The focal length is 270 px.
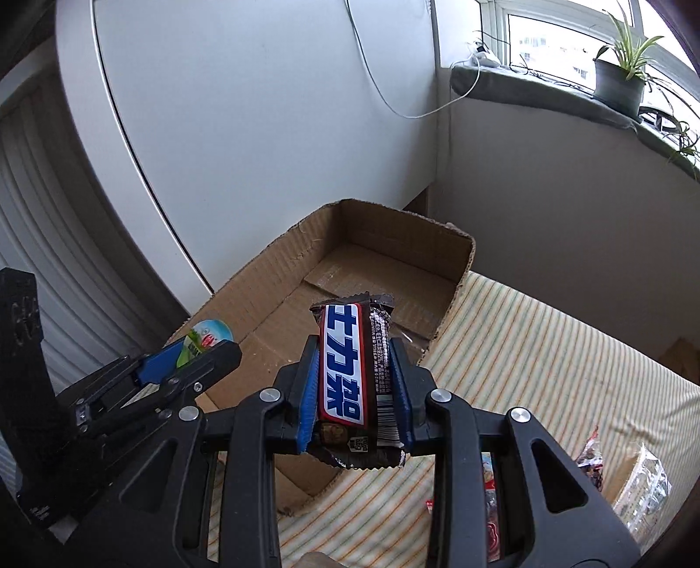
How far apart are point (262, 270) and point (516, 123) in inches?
23.06

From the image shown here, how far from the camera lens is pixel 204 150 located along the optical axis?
22.2 centimetres

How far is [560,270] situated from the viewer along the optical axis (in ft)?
1.83

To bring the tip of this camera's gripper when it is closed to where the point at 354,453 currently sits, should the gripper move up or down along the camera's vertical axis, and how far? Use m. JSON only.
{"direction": "down", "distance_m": 0.028}

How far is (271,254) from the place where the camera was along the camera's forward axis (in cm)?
25.7

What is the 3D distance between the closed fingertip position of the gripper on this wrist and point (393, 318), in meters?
0.12

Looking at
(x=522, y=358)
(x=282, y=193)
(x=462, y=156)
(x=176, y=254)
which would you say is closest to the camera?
(x=522, y=358)

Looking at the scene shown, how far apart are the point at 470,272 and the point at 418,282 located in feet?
0.21

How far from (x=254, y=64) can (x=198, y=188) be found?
0.494ft

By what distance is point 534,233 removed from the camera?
0.57 m

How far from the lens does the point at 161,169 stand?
19.4cm

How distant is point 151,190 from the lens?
0.637ft

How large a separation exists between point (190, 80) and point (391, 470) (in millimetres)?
376

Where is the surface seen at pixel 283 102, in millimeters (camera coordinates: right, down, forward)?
(-81, -207, 265)

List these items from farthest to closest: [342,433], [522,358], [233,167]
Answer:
1. [233,167]
2. [522,358]
3. [342,433]

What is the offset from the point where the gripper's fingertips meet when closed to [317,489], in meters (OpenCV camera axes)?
(-0.025, 0.118, 0.020)

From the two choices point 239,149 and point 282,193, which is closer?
point 239,149

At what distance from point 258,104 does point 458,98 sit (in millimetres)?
475

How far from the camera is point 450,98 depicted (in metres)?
0.50

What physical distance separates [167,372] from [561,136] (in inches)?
27.90

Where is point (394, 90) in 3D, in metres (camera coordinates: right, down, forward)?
(0.078, -0.338, 0.401)

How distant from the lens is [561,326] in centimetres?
21.1

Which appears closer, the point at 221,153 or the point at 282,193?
the point at 221,153

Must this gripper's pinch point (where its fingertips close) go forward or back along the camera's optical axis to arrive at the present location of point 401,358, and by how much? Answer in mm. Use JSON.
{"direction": "back", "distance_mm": 31}

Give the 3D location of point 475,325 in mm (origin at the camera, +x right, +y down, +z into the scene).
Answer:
(118, 47, 234)

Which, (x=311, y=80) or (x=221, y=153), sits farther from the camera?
(x=311, y=80)

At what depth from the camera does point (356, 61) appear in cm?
30.9
